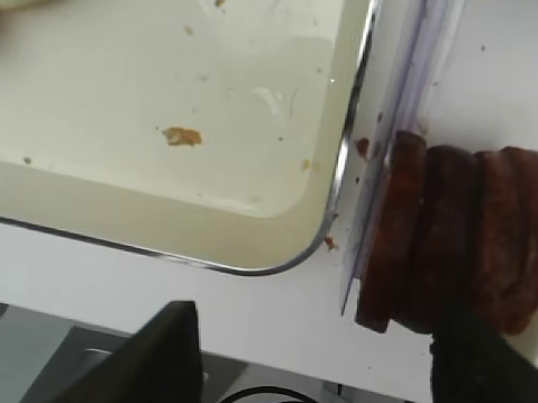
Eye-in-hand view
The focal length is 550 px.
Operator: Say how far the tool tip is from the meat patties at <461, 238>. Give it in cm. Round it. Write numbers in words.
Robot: five centimetres
